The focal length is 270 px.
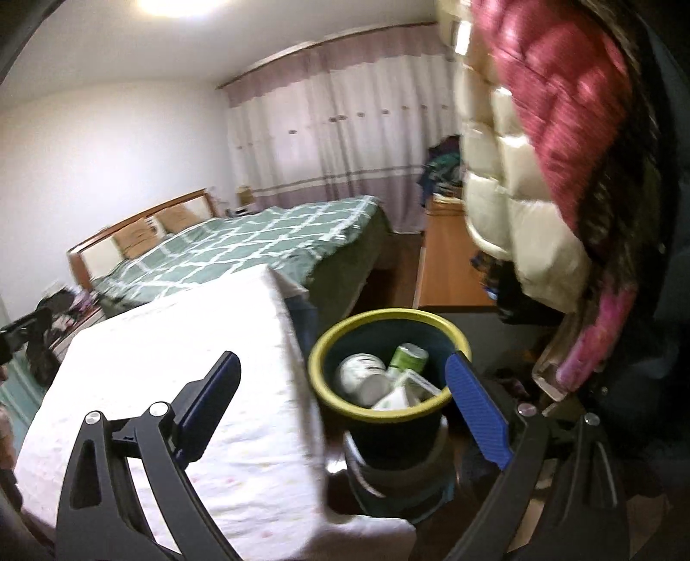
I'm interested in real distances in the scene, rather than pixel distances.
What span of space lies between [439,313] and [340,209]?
1.443m

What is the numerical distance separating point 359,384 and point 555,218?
35.1cm

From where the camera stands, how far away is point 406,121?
7.949 ft

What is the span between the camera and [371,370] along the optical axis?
400mm

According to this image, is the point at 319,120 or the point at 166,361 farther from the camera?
the point at 319,120

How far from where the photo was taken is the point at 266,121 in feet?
9.366

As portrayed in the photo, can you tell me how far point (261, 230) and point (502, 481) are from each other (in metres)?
1.990

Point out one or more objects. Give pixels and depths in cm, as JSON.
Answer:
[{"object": "trash bin", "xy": [380, 417], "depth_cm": 27.3}, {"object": "white bowl", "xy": [360, 376], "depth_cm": 39.1}, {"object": "green can", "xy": [408, 356], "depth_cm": 42.3}, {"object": "white-clothed table", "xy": [173, 345], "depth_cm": 39.1}, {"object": "small carton", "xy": [406, 389], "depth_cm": 37.5}]

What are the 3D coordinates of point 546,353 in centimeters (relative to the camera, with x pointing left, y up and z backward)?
(-29.2, -10.1, -28.7)

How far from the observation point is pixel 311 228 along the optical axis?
159.3cm

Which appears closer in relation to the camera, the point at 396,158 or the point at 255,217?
the point at 255,217

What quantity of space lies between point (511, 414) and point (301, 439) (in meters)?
0.211

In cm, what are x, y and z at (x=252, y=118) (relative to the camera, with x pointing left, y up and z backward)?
(119.7, 217.7, -287.9)

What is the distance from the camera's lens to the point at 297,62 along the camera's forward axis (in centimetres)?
236.9

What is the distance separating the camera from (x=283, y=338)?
37.9 centimetres

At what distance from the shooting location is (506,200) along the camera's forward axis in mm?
303

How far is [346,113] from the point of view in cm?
256.8

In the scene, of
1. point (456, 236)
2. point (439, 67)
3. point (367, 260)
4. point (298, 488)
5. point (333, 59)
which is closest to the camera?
point (298, 488)
